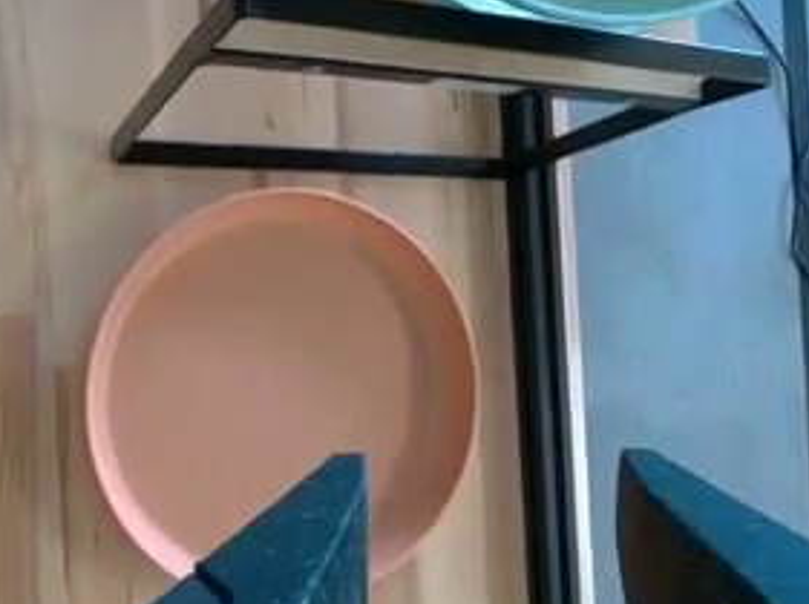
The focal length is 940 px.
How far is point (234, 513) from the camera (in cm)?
42.3
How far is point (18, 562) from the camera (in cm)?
37.9
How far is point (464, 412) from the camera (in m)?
0.464
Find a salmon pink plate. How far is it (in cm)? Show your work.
Location: (280, 375)
Endpoints: (87, 380), (476, 385)
Size in pixels = √((476 − 87)² + (385 − 380)²) = 389 px
Physical size ≈ 18.4 cm
Depth = focal length × physical size ÷ size in pixels = 940 × 18.4 ÷ 389 = 44.5 cm
